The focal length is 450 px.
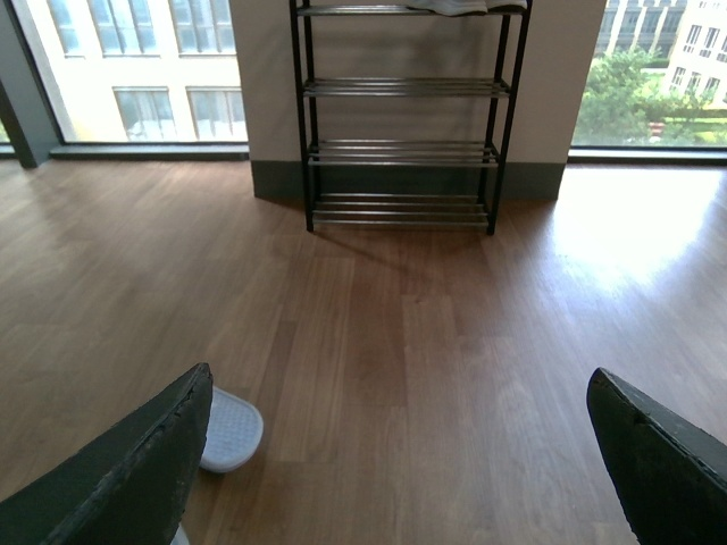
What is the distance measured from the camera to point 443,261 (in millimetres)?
1079

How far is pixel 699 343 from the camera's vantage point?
2.722ft

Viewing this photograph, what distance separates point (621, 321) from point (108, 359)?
3.172 feet

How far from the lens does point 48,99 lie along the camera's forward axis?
1.61m

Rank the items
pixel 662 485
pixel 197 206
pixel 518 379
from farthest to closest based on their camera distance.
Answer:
1. pixel 197 206
2. pixel 518 379
3. pixel 662 485

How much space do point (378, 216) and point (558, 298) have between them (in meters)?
0.54

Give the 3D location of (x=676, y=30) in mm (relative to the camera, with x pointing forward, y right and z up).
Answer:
(1415, 986, 783)

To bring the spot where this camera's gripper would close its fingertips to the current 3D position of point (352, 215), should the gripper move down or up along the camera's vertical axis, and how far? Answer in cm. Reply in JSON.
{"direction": "up", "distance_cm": 20.1}

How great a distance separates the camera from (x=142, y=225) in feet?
4.06

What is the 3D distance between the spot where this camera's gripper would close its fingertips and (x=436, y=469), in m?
0.58

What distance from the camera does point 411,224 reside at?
1.24 meters

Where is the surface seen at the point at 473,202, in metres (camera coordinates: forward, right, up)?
(1.370, 0.331, 0.228)

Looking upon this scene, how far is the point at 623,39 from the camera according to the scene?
1427mm

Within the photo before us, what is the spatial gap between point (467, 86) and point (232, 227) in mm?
717

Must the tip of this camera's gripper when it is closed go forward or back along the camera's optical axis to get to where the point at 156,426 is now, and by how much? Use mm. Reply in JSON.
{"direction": "back", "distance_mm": 25}

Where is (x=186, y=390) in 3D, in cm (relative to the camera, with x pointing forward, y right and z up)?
(8.6, -3.4, -2.2)

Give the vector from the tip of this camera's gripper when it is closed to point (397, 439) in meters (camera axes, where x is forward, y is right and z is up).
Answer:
(0.562, 0.041, -0.215)

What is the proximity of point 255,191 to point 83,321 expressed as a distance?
633 millimetres

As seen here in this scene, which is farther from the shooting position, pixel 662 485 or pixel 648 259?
pixel 648 259

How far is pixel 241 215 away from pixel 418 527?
97.4cm

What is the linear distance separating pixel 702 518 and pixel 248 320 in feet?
2.85

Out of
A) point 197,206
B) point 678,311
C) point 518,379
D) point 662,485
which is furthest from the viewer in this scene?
point 197,206

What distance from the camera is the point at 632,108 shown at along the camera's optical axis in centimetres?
154.2

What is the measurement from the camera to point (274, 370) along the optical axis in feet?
2.55

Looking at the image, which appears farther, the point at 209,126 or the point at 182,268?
the point at 209,126

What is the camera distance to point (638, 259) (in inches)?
42.91
